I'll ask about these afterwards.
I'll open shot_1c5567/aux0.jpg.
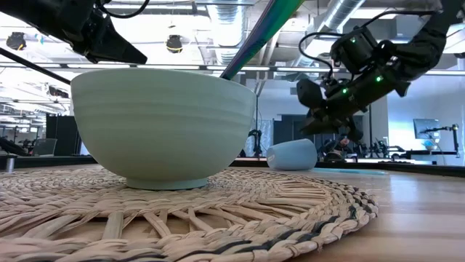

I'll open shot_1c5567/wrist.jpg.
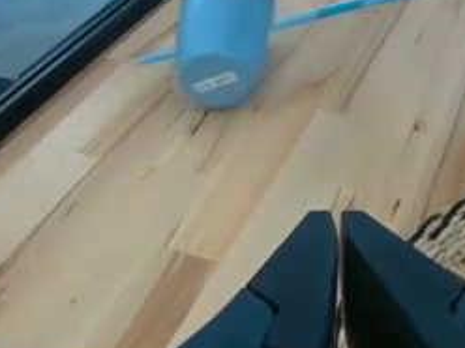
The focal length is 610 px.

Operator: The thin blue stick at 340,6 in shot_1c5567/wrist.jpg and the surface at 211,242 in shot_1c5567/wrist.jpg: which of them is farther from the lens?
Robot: the thin blue stick at 340,6 in shot_1c5567/wrist.jpg
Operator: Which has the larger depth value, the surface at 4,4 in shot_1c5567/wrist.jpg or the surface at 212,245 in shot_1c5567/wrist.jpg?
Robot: the surface at 4,4 in shot_1c5567/wrist.jpg
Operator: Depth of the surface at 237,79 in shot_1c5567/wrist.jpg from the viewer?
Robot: 44.6 cm
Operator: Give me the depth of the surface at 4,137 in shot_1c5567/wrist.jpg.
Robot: 50.1 cm
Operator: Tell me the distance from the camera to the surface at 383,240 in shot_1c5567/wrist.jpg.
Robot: 9.0 cm
